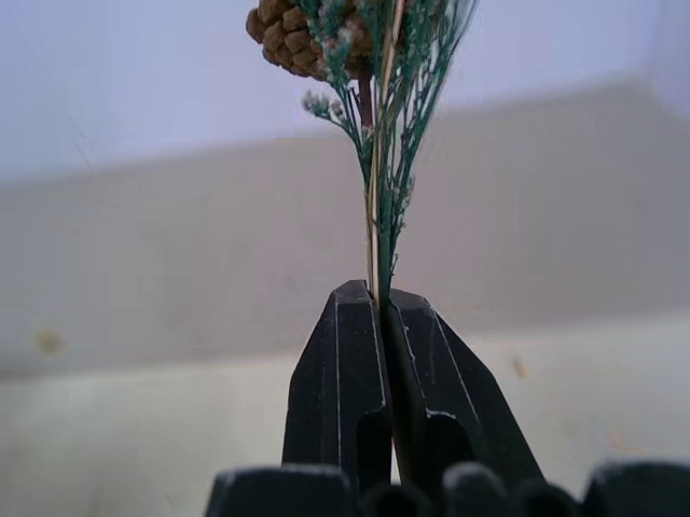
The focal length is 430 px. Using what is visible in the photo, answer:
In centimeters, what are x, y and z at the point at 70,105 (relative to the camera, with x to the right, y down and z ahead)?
(-36.6, -20.9, 57.3)

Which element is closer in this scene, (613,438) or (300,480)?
(300,480)

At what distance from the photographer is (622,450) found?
0.785 ft

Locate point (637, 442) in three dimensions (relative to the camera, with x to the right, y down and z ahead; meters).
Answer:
(0.172, 0.106, 0.242)

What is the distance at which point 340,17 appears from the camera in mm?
88

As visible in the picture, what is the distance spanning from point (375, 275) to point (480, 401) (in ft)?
0.106

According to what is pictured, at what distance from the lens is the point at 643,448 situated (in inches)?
9.40

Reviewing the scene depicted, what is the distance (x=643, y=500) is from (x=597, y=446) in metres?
0.245

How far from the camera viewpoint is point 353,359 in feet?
0.220

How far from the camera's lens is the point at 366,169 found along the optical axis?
9.1 cm

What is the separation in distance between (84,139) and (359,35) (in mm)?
651

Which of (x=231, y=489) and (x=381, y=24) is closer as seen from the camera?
(x=231, y=489)

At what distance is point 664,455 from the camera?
23.5 centimetres

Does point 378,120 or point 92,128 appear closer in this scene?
point 378,120

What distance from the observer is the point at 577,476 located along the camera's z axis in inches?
9.17

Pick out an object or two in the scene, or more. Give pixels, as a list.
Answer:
- pinecone (283, 26)

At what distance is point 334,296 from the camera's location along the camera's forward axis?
0.286 feet

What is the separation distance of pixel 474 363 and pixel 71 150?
2.336 ft
